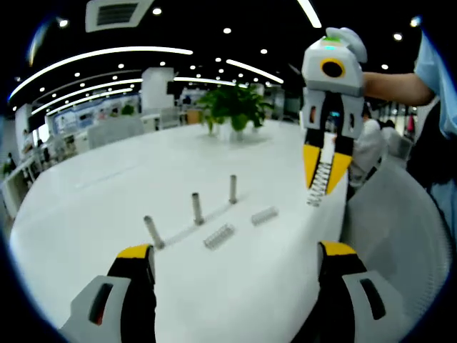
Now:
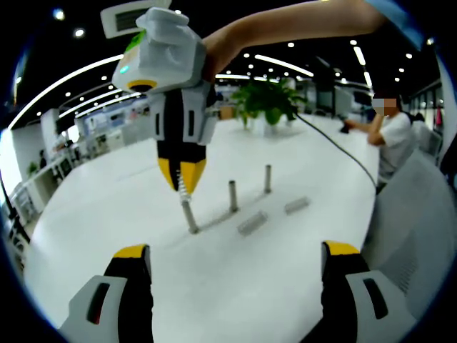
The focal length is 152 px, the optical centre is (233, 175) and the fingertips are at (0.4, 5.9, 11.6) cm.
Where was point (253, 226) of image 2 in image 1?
[219, 239]
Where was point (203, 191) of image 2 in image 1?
[166, 202]
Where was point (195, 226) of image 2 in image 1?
[160, 240]
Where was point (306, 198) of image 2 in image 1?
[274, 208]
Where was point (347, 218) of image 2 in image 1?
[317, 227]
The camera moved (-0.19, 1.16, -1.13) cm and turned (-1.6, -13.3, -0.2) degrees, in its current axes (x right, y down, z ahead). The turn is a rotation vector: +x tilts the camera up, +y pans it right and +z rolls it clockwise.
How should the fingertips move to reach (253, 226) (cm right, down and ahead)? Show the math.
Same point in image 1: (219, 239)
Lens distortion: small
Without the rotation = (219, 239) rotated by (1.6, 13.3, 0.2) degrees = (254, 234)
Parallax in y = 234 - 226 = 8 px, too small to triangulate
Estimated depth: about 22.7 cm
Right of the camera: about 3.1 cm
Down from the camera: about 8.0 cm
Offset = (right, down, depth) - fingertips = (3.1, 8.0, 22.7) - (0.4, 5.9, 11.6) = (2.7, 2.1, 11.1) cm
Between the fingers? no
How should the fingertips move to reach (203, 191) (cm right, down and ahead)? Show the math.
Same point in image 1: (166, 202)
Lens distortion: small
Without the rotation = (166, 202) rotated by (1.6, 13.3, 0.2) degrees = (205, 196)
Parallax in y = 196 - 191 = 5 px, too small to triangulate
Estimated depth: about 32.6 cm
Right of the camera = (x - centre x) * depth / focal length = (203 - 233) * 32.6 / 152 = -6.4 cm
Down from the camera = (y - centre y) * depth / focal length = (191 - 175) * 32.6 / 152 = 3.4 cm
Offset = (right, down, depth) - fingertips = (-6.4, 3.4, 32.6) - (0.4, 5.9, 11.6) = (-6.8, -2.5, 21.0) cm
Between the fingers? no
